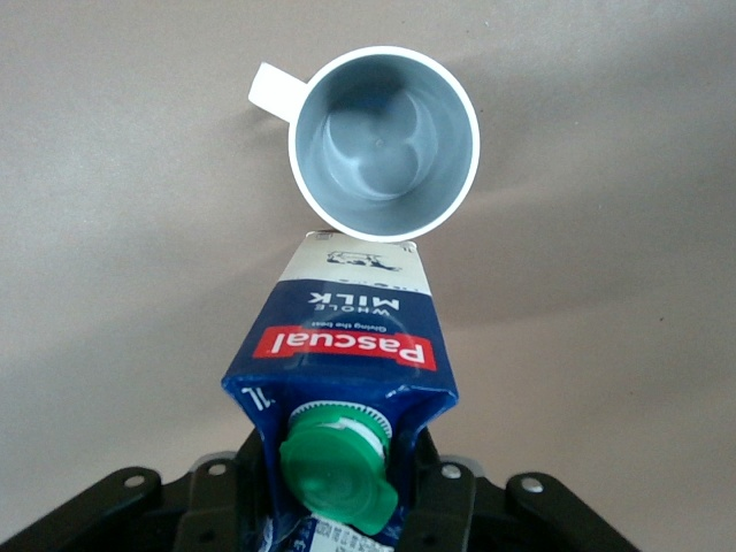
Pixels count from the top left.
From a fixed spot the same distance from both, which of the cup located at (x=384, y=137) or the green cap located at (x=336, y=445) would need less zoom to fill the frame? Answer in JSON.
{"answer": "the cup"}
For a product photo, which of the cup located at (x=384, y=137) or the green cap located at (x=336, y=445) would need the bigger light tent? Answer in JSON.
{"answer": "the cup"}
